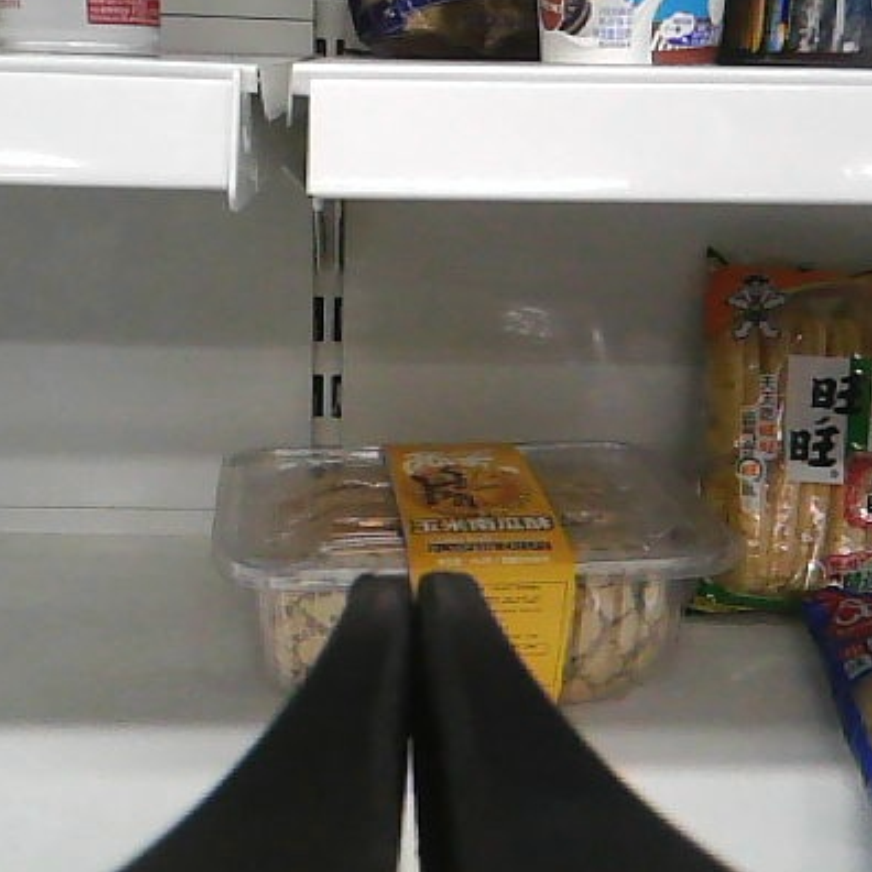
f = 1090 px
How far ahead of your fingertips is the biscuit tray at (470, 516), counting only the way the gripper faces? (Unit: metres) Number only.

0.345

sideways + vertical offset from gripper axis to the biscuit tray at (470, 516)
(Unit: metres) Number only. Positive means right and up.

(0.030, -0.168)

